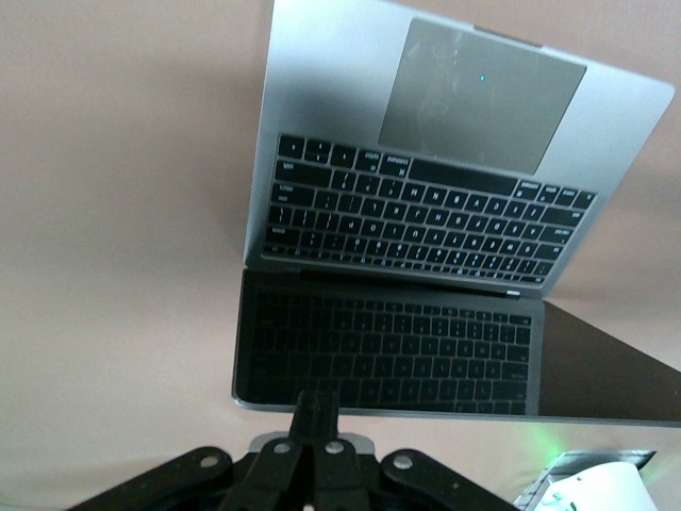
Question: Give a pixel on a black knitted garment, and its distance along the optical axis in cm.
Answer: There isn't a black knitted garment in this view.

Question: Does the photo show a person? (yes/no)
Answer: no

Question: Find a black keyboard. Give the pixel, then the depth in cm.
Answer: (421,218), 34.0 cm

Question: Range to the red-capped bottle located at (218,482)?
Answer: I don't see the red-capped bottle anywhere in the frame.

